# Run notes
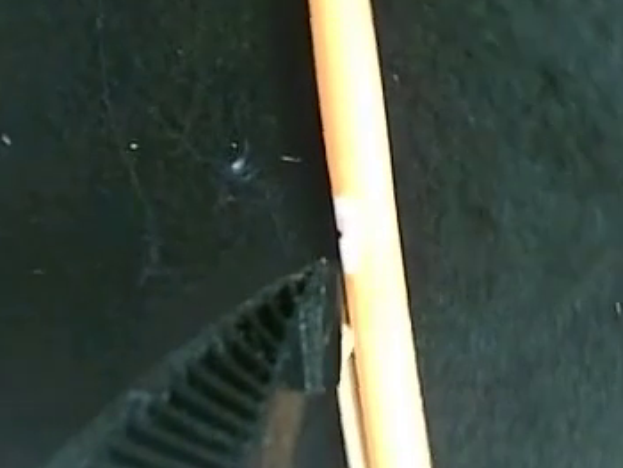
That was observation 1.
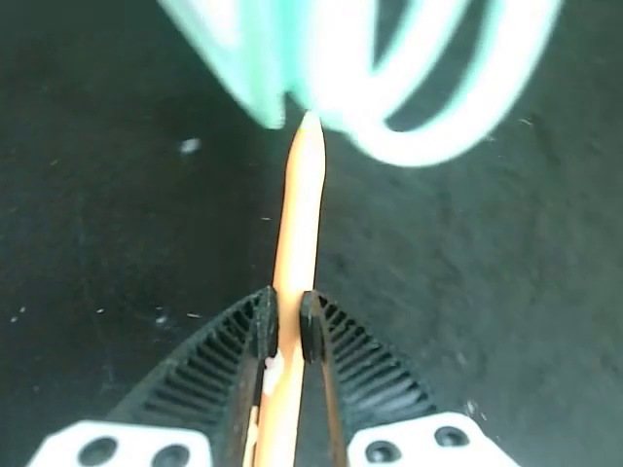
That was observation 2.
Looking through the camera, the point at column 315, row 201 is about fourteen centimetres away.
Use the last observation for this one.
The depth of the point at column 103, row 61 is fifteen centimetres.
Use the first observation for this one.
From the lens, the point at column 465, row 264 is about sixteen centimetres away.
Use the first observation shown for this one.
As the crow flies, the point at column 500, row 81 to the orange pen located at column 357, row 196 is four centimetres.
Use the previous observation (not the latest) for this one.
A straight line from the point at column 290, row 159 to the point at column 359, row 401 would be five centimetres long.
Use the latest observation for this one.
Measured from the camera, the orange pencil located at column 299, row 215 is fourteen centimetres away.
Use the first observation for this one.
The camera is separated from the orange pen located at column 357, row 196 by fourteen centimetres.
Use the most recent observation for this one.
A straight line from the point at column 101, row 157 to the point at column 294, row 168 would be seven centimetres long.
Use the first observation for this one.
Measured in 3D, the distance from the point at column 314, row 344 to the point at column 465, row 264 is four centimetres.
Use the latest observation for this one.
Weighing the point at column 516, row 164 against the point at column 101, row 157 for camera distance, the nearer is the point at column 101, row 157.
